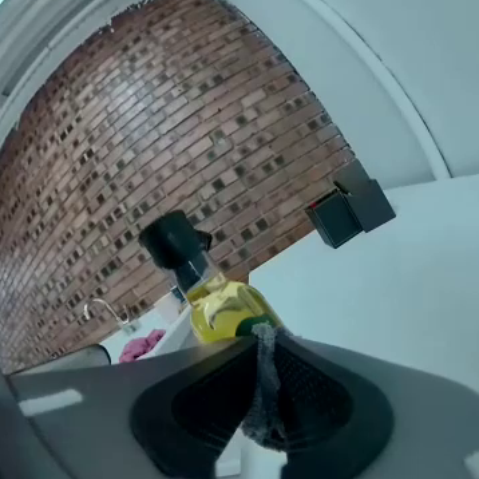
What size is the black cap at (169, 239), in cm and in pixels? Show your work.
Actual size ~ 2.9 cm
Edges: (157, 220), (184, 262)
Size in the image = sqrt((184 - 157)**2 + (262 - 220)**2) = 50 px
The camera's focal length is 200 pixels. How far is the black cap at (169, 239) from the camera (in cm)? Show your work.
Distance from the camera = focal length * actual size / size in the image = 200 * 2.9 / 50 = 11.6 cm
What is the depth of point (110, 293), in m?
0.84
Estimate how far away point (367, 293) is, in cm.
26.6
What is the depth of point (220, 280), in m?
0.12
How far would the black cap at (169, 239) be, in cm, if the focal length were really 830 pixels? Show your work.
Distance from the camera = focal length * actual size / size in the image = 830 * 2.9 / 50 = 48.1 cm
